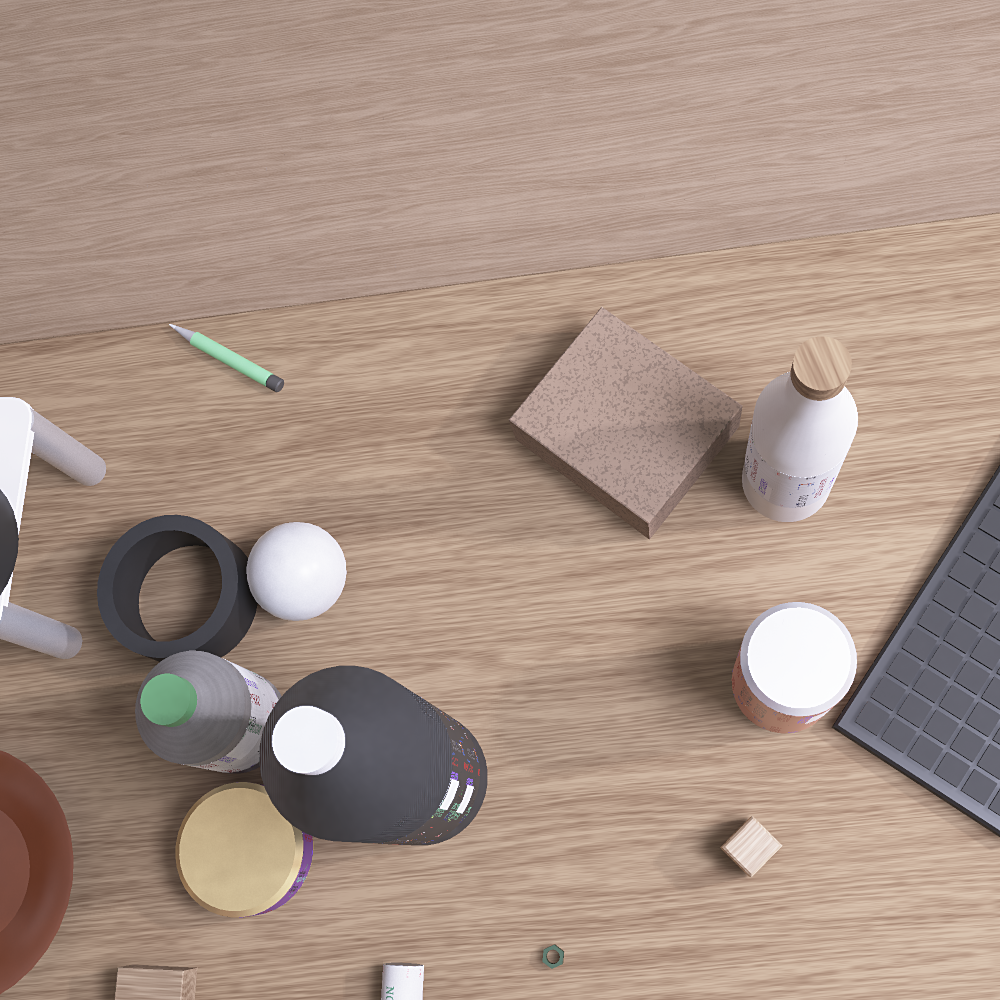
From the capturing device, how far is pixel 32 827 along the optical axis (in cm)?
93.9

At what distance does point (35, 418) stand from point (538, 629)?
35.8 cm

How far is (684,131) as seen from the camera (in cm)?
202.8

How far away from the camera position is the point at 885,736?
34.65 inches

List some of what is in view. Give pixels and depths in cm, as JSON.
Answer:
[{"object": "bottle", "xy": [369, 761], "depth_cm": 65.9}, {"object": "can", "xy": [241, 852], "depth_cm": 89.2}]

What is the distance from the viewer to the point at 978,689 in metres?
0.88

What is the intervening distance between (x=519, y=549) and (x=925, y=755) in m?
0.30

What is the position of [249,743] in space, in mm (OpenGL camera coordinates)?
(-159, -154, -879)

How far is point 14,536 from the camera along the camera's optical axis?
0.87 meters

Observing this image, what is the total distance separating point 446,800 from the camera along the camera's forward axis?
0.78 meters

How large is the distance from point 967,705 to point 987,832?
0.264ft

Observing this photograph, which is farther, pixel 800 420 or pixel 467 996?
pixel 467 996

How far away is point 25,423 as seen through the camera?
89.1cm

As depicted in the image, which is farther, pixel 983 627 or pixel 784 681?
pixel 983 627

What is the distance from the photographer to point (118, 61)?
7.127 feet

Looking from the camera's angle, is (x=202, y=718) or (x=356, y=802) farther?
(x=202, y=718)

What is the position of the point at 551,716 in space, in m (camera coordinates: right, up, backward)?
(0.034, -0.144, -0.925)

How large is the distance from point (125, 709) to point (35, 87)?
1527 mm
